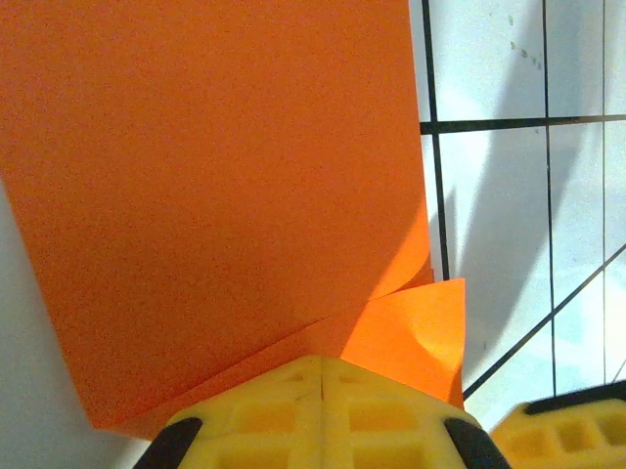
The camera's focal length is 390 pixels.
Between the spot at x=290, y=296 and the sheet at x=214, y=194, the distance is 2.9 cm.
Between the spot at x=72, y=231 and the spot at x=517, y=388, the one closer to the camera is the spot at x=72, y=231.
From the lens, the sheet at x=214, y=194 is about 7.5 cm away.
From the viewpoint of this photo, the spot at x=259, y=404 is 7.1 cm away.
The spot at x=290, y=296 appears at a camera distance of 8.9 cm.
